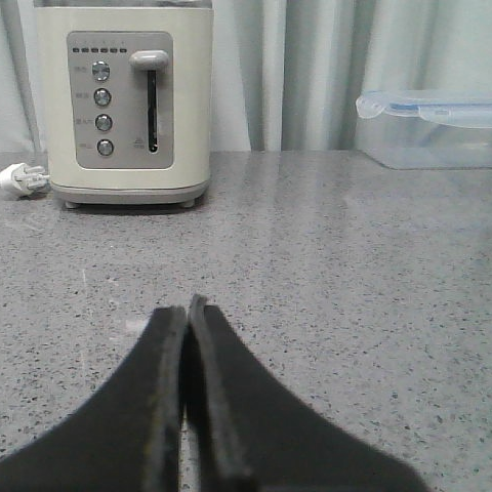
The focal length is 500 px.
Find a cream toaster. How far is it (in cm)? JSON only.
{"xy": [125, 97], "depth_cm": 40.8}
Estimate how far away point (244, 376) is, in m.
0.083
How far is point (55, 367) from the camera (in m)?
0.252
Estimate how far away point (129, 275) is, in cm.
34.5
